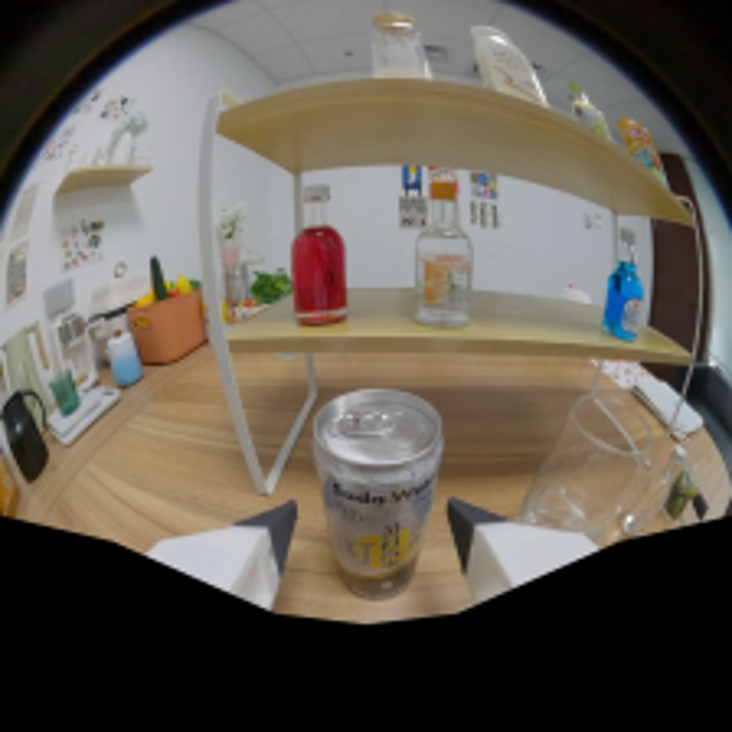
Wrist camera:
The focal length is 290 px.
I want to know how far the white wall @ (377, 187) is from the wooden table @ (165, 459).
Answer: It's about 194.0 cm.
What depth does the camera see the wooden table @ (165, 459) at?
Answer: The camera is 27.7 cm from the wooden table @ (165, 459).
How far back from the lens is the white wall @ (377, 187)?
Answer: I'd say 165.1 cm.
The orange pot @ (168, 325) — depth?
Answer: That's 52.5 cm.
Which is nearer to the camera, would you say: the light blue cup @ (125, 361) or the silver can @ (377, 491)?
Answer: That's the silver can.
Estimate how far from the lens point (240, 328) is.
Answer: The depth is 20.3 cm.
